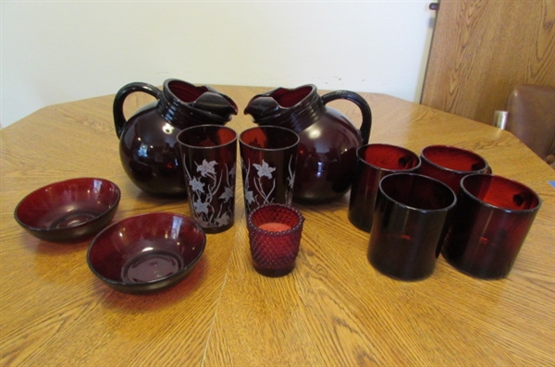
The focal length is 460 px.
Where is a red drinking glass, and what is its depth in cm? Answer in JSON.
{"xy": [210, 175], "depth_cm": 53.0}
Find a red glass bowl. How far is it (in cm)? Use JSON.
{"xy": [146, 251], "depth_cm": 52.5}
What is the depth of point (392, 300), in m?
0.48
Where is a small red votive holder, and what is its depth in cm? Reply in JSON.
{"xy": [275, 238], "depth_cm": 48.7}
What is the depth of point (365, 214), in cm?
58.1
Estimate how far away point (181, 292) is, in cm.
48.5
